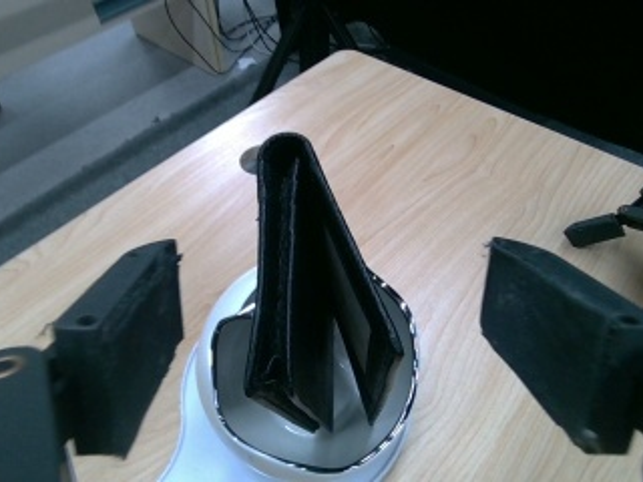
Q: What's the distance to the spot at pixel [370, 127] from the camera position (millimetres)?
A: Depth: 517 mm.
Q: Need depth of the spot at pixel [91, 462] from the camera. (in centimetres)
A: Looks like 29.2 cm.
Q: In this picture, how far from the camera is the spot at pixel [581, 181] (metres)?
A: Roughly 0.462 m.
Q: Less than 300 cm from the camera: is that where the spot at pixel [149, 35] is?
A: yes
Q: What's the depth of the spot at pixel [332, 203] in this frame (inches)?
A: The depth is 5.9 in.
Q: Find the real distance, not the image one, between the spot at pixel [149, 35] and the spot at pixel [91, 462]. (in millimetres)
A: The distance is about 1805 mm.
